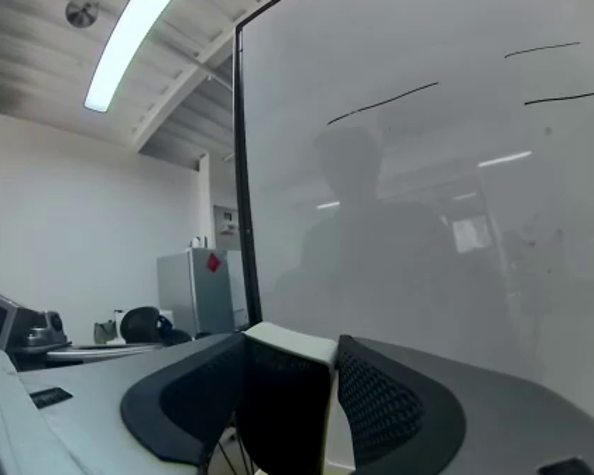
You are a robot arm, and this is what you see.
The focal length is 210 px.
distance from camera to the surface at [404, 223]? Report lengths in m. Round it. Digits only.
0.19

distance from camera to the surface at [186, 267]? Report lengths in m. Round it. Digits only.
2.06

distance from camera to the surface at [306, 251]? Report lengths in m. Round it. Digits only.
0.24

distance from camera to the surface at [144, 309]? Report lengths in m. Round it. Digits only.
0.90

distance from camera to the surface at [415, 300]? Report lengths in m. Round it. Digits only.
0.18

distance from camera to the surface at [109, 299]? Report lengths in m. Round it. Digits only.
1.82

